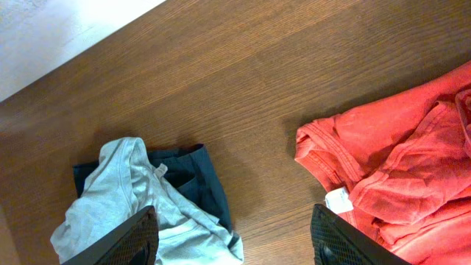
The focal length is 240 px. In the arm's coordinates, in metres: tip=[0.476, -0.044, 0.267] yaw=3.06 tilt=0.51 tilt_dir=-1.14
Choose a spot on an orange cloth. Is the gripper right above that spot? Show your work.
Orange cloth: at (388, 149)
Going straight down, the gripper lands at: (282, 153)
Error right in the image ≈ 0.139 m
Error up in the image ≈ 0.010 m
Image right, in the arm's axes = (cos(yaw), sin(yaw)) = (cos(3.06), sin(3.06)) = (-0.997, 0.082)
Image up, in the arm's axes = (-sin(yaw), cos(yaw)) = (-0.082, -0.997)
Move = error right · image right + error up · image up = 0.139 · (-0.997, 0.082) + 0.010 · (-0.082, -0.997) = (-0.139, 0.001) m
Goal = tip + move = (0.476, -0.044) + (-0.139, 0.001) = (0.337, -0.043) m
Distance to move = √((-0.139)² + 0.001²) = 0.139 m
Lined up (within 0.02 m)? 0.139 ≥ 0.02, so no
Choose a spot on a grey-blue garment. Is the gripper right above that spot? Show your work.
Grey-blue garment: at (126, 185)
Going straight down, the gripper lands at: (282, 153)
Error right in the image ≈ -0.215 m
Error up in the image ≈ -0.048 m
Image right, in the arm's axes = (cos(yaw), sin(yaw)) = (cos(3.06), sin(3.06)) = (-0.997, 0.082)
Image up, in the arm's axes = (-sin(yaw), cos(yaw)) = (-0.082, -0.997)
Move = error right · image right + error up · image up = -0.215 · (-0.997, 0.082) + (-0.048) · (-0.082, -0.997) = (0.218, 0.030) m
Goal = tip + move = (0.476, -0.044) + (0.218, 0.030) = (0.694, -0.014) m
Distance to move = √(0.218² + 0.030²) = 0.220 m
Lined up (within 0.02 m)? 0.220 ≥ 0.02, so no
